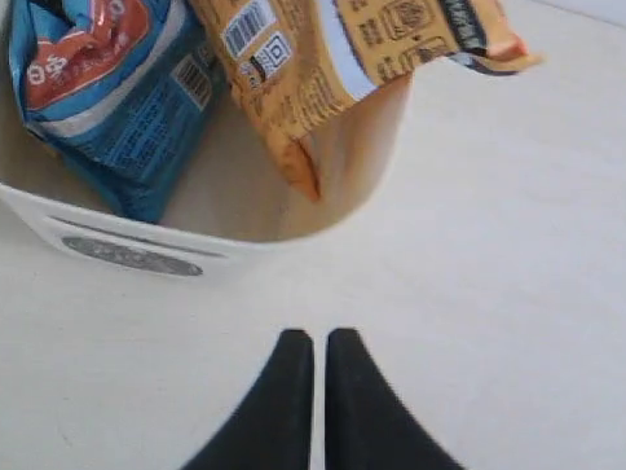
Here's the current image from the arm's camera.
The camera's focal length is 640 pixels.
[request] What's the distance from my viewpoint to point (422, 421) (millimeters)? Number only.
[reply] 370
[request] Can you tell if point (12, 84) is closer to the camera than point (251, 400)?
[reply] no
[request] Does point (117, 192) fall at a range of less than 200 millimetres from the camera?
[reply] no
